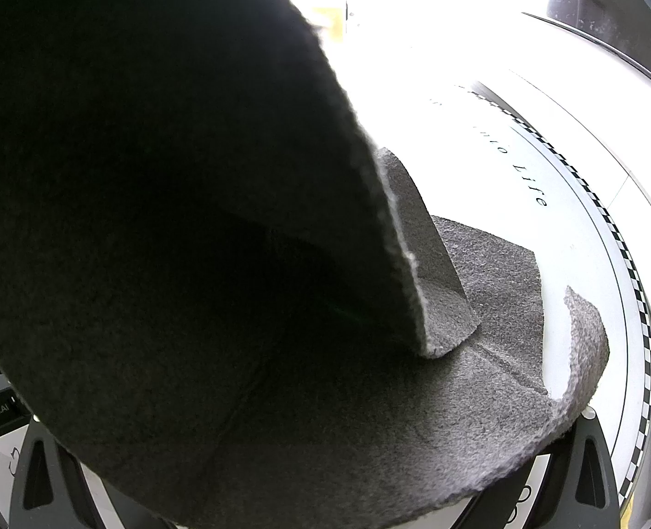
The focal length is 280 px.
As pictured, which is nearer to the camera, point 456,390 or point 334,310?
point 456,390

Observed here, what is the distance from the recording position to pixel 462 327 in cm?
10.5

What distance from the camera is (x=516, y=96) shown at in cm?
96.0

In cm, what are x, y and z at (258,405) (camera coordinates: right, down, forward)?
(-2.1, 4.5, 8.0)

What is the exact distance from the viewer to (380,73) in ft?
1.23

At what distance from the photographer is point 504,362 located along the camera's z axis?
9.5 centimetres

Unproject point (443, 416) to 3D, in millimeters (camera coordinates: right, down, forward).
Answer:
(40, 51, 79)

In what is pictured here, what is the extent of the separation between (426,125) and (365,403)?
27.7 cm

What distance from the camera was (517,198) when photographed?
19.5cm

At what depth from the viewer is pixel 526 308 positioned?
0.12 m

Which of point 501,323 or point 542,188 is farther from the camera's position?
point 542,188

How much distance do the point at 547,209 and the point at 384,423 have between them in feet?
0.78

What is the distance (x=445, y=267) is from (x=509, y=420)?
0.08 m

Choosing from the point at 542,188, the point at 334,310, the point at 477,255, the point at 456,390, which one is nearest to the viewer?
the point at 456,390

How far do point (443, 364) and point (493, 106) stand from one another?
0.42 m

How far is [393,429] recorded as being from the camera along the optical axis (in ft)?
0.25

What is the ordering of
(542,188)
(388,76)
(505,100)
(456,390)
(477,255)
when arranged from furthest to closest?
(505,100), (388,76), (542,188), (477,255), (456,390)

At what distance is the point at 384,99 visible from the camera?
29.9 centimetres

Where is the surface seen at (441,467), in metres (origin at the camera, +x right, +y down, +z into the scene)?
(0.037, 0.063, 0.065)

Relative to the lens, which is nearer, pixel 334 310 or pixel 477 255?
pixel 334 310

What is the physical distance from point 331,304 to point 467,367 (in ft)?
0.19

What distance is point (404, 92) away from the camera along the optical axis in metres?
0.32
